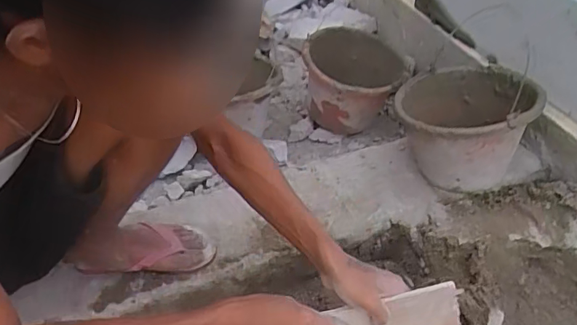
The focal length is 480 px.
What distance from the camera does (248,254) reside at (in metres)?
0.851

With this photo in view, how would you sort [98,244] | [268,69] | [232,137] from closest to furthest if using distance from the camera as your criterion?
[232,137]
[98,244]
[268,69]

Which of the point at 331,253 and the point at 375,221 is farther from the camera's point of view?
the point at 375,221

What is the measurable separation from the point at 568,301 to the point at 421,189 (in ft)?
0.993

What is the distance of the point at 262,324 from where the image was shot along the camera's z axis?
57.8 centimetres

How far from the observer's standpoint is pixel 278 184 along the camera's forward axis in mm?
668

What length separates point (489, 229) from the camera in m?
0.813

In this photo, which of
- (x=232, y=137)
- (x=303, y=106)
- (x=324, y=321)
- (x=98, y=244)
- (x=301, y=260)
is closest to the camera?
(x=324, y=321)

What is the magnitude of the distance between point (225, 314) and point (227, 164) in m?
0.217

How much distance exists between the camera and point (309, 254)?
642 millimetres

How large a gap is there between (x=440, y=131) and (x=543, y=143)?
0.952 feet

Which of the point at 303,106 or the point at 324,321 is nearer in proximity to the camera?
the point at 324,321

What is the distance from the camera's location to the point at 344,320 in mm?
612

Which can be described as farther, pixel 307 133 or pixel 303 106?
pixel 303 106

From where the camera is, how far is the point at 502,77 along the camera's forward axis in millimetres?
973

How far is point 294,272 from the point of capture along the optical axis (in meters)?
0.884

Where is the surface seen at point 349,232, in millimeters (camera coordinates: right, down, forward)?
(110, 127, 879)

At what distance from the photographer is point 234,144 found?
0.672m

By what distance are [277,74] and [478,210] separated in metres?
0.517

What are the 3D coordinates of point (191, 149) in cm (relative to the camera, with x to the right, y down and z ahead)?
(-22.1, -3.0, 110.1)

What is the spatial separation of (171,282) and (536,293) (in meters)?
0.610

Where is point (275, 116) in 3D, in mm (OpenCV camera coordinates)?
(-35, -131, 1359)

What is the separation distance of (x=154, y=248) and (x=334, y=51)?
704mm
